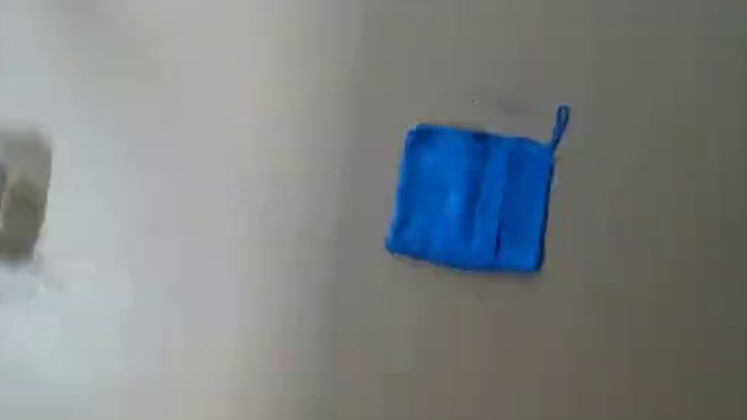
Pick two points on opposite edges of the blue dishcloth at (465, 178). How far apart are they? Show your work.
Real size ~ 16.7 cm
Opposite edges: (401, 166), (548, 194)
Size in pixels = sqrt((548 - 401)**2 + (194 - 166)**2) = 150 px
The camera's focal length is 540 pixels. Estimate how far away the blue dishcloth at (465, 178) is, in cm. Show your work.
Distance from the camera = focal length * real size / size in pixels = 540 * 16.7 / 150 = 60.1 cm
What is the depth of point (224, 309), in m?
0.63
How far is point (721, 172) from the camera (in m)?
0.60
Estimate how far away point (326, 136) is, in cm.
60.7
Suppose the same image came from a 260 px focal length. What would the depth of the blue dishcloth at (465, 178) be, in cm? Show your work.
Distance from the camera = focal length * real size / size in pixels = 260 * 16.7 / 150 = 28.9 cm
